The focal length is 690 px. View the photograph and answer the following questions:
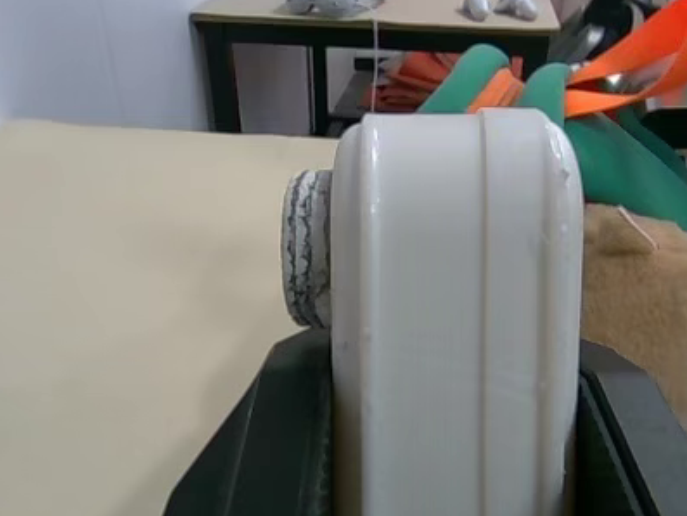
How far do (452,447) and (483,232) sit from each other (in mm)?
23

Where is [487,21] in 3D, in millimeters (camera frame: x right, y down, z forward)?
(274, -448, 1310)

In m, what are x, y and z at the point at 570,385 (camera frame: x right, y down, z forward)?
(0.024, 0.013, 0.070)

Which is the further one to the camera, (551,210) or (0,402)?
(0,402)

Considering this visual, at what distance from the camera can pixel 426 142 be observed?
0.075m

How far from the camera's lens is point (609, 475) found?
6.2 centimetres

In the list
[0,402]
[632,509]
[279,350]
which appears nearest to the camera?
[632,509]

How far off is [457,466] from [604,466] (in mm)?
14

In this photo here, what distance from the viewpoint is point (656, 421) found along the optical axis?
0.213 ft

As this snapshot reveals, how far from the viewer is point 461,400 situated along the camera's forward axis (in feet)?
0.226

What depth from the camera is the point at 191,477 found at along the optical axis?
0.208 feet

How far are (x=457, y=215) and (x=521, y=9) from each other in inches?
54.21

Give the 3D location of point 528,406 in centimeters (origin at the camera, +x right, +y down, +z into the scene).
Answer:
(1.9, 1.5, 6.8)

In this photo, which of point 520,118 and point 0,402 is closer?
point 520,118

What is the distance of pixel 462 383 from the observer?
6.9cm

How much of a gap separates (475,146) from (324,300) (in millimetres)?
26

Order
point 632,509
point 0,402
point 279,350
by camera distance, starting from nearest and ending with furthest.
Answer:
point 632,509 < point 279,350 < point 0,402

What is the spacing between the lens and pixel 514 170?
0.072m

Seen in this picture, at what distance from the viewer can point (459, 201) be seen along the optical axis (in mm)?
72

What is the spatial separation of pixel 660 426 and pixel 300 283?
0.044 metres

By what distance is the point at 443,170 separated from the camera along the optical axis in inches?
2.88
